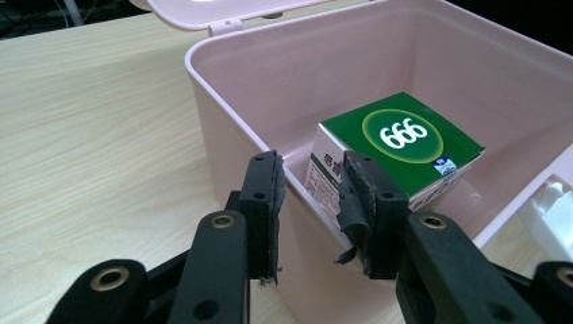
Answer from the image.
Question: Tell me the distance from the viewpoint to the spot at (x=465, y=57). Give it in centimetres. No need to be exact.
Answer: 23 cm

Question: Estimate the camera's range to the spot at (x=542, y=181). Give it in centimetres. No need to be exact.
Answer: 12 cm

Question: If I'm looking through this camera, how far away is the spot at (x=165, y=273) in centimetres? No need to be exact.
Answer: 7 cm

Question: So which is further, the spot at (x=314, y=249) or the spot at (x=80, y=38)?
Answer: The spot at (x=80, y=38)

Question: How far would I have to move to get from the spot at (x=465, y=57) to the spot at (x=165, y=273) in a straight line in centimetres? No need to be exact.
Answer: 26 cm

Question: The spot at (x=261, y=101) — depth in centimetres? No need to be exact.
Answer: 22 cm

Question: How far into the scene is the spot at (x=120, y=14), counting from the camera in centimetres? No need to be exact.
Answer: 166 cm

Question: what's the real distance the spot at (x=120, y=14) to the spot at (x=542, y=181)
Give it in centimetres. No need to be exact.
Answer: 206 cm

